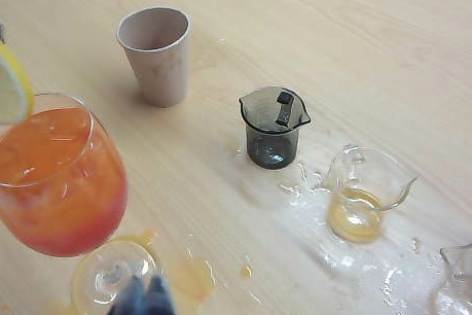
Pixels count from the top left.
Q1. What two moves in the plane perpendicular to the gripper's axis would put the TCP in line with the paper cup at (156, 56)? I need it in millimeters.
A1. left by 32 millimeters; down by 121 millimeters

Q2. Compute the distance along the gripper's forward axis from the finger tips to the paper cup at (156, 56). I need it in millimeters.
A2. approx. 355 millimeters

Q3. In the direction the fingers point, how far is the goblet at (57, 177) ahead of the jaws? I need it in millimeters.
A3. approx. 124 millimeters

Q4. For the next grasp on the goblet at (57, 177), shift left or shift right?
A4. left

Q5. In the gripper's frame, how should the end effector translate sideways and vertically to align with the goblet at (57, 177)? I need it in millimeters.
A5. left by 64 millimeters; down by 79 millimeters

